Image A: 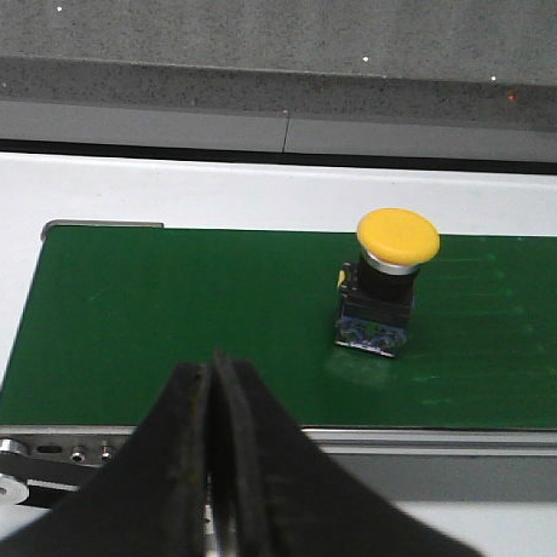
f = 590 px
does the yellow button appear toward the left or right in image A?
right

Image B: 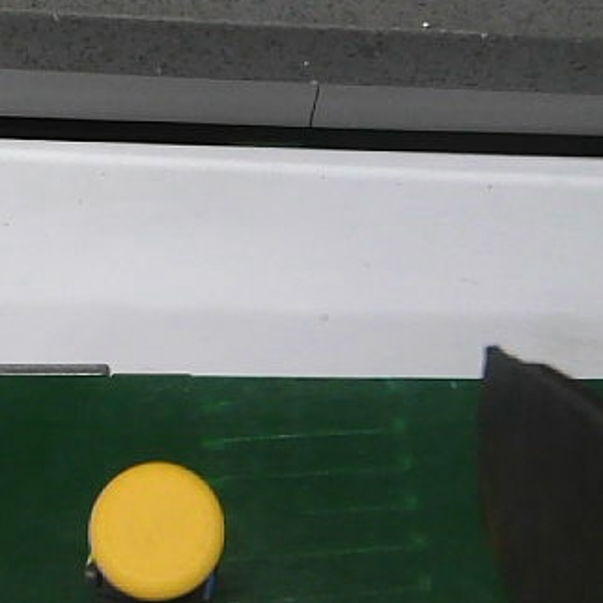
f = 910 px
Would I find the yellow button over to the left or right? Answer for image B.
left

